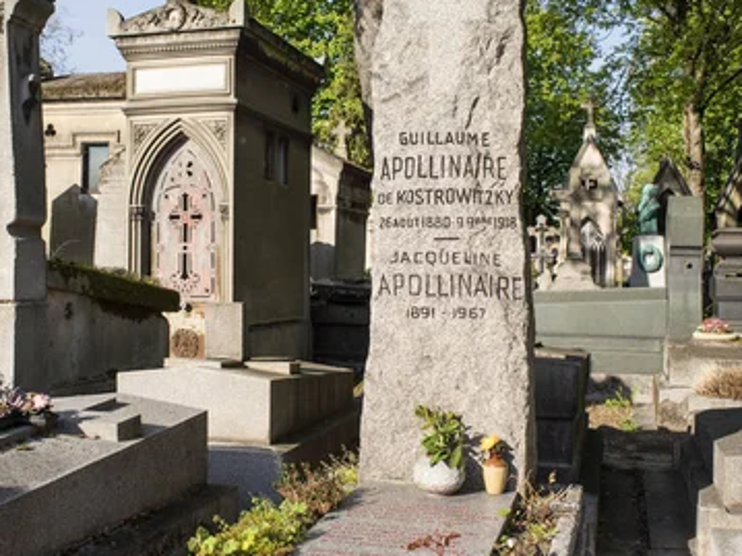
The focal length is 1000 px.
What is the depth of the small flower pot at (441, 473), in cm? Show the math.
Endpoints: (412, 470), (462, 485)
True size: about 28.1 cm
Apparent size = sqrt((462 - 412)^2 + (485 - 470)^2) = 52 px
Depth = focal length * true size / apparent size = 1000 * 28.1 / 52 = 540.4 cm
